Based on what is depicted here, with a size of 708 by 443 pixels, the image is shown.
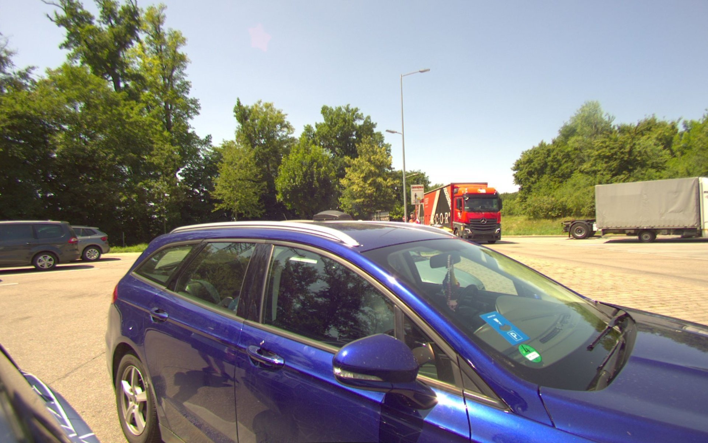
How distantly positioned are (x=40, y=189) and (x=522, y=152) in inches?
2081

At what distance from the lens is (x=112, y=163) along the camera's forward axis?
80.8 ft

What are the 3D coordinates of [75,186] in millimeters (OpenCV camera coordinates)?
(-18060, -2151, 24369)

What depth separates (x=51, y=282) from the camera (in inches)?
393

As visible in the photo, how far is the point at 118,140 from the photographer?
2582 cm

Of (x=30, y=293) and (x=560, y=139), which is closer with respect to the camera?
(x=30, y=293)

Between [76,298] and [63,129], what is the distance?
25.6 m

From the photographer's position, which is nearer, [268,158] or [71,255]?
[71,255]

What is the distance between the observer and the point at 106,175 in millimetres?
27353

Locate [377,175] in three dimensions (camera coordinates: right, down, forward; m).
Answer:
(1.92, -2.93, 24.67)

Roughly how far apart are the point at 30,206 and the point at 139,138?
9231 millimetres

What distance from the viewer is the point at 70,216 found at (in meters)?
25.5

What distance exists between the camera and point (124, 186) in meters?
24.9

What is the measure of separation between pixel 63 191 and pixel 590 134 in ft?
171

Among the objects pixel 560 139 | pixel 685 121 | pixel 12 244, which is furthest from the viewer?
pixel 560 139

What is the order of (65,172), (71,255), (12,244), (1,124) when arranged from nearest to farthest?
(12,244) < (71,255) < (1,124) < (65,172)

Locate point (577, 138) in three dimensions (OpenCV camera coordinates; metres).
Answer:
(26.89, -9.28, 43.20)

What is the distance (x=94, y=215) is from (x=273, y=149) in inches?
1080

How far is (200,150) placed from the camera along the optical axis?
42.9 metres

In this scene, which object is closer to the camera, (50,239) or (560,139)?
(50,239)

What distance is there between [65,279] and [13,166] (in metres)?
15.8

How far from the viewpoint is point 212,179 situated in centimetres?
3864

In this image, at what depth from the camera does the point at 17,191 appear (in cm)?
2136
